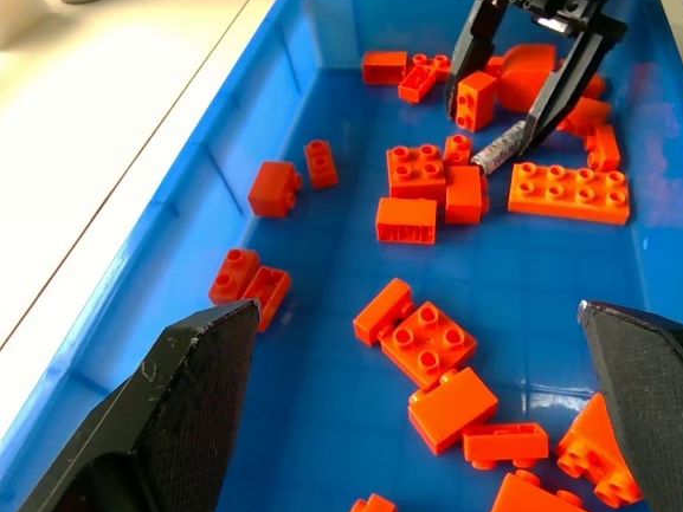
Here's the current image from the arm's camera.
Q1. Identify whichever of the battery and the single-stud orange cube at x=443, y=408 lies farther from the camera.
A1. battery

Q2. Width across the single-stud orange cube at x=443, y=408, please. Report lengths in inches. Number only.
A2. 0.7

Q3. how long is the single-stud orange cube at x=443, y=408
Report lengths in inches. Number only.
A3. 1.2

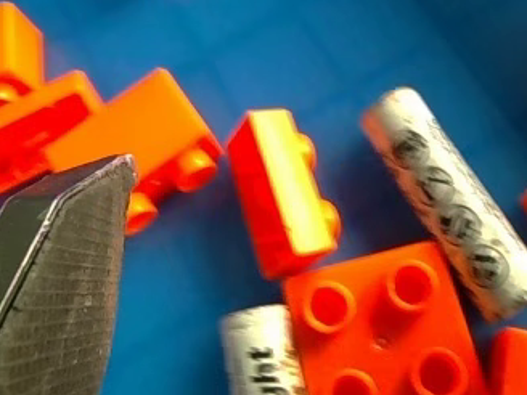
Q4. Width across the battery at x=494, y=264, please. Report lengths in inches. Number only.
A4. 0.5

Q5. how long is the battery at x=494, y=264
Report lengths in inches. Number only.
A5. 1.9

